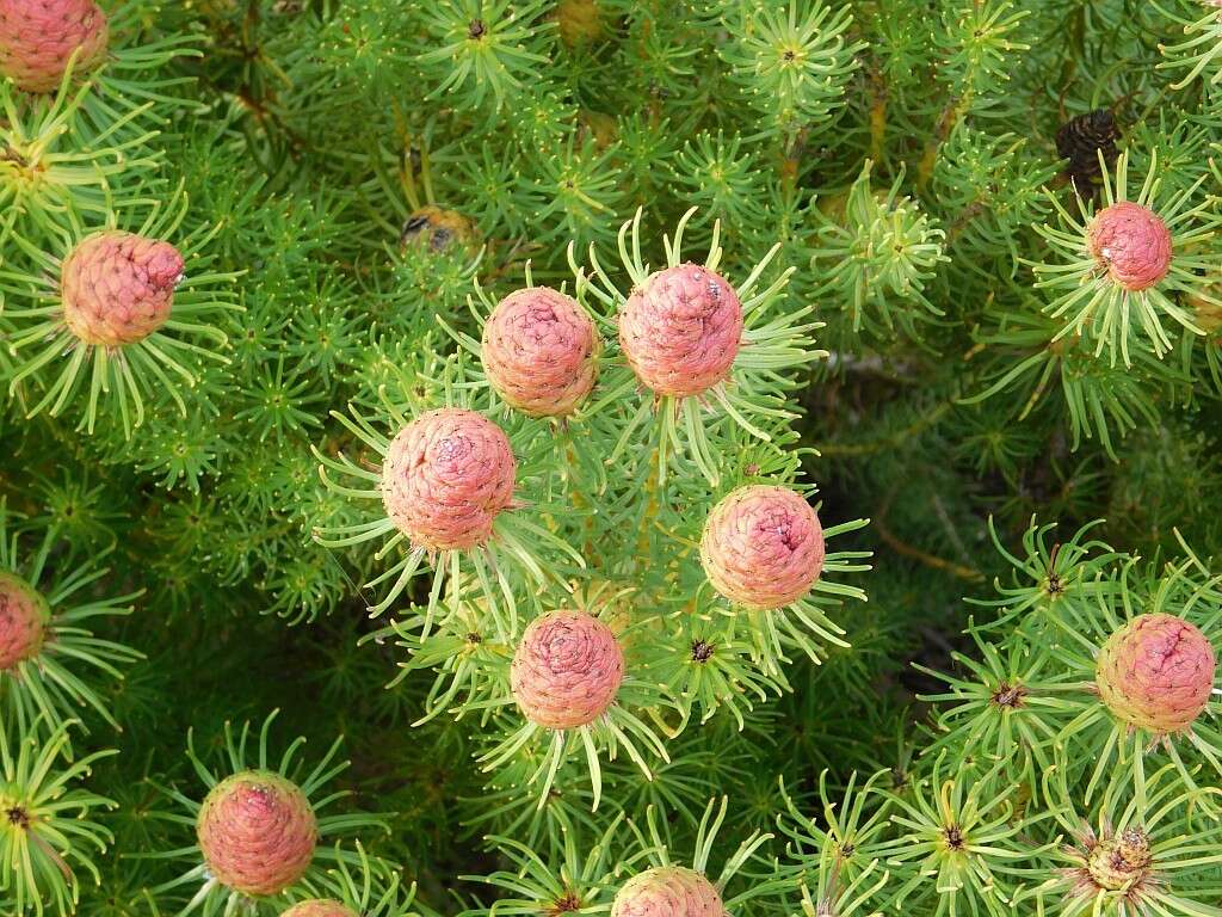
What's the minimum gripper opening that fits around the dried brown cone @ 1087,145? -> Probably around 2.3 cm.
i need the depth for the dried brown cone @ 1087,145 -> Looks like 59.0 cm.
